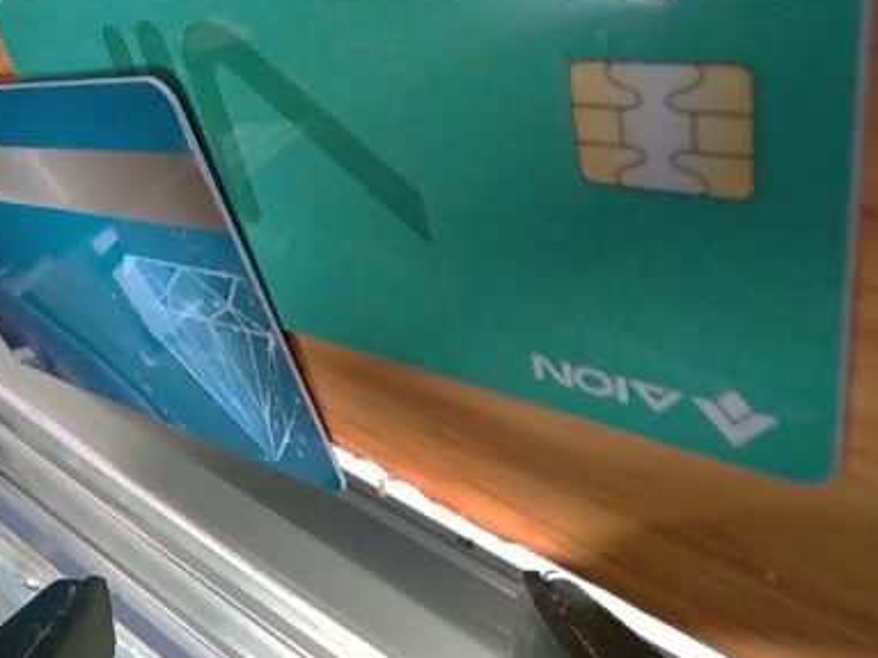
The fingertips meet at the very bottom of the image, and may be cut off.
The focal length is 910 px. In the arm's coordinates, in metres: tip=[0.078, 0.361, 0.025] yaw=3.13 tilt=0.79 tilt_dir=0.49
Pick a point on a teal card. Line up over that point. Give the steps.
Teal card: at (510, 37)
Spot straight below the gripper: (411, 521)
Gap right in the image ≈ 0.002 m
Gap up in the image ≈ 0.063 m
Image right, in the arm's axes = (cos(yaw), sin(yaw)) = (cos(3.13), sin(3.13)) = (-1.000, 0.012)
Image up, in the arm's axes = (-sin(yaw), cos(yaw)) = (-0.012, -1.000)
Move = gap right × image right + gap up × image up = 0.002 × (-1.000, 0.012) + 0.063 × (-0.012, -1.000) = (-0.003, -0.063) m
New position = tip + move = (0.078, 0.361) + (-0.003, -0.063) = (0.075, 0.298) m
Length of the move = √((-0.003)² + (-0.063)²) = 0.063 m
Lined up already (within 0.02 m)? 0.063 ≥ 0.02, so no
